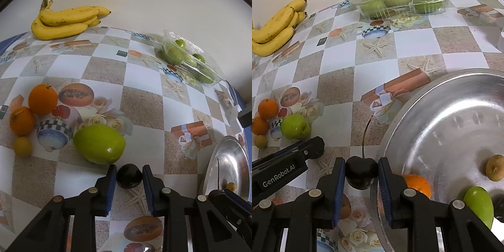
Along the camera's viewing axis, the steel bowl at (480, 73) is 14.8 centimeters out.
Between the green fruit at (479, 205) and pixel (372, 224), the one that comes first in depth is the green fruit at (479, 205).
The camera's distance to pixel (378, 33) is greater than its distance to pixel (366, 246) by 9.7 centimeters.
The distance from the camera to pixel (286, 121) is 20.4 centimeters.
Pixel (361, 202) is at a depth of 17.4 centimeters.
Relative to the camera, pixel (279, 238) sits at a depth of 5.3 centimeters.
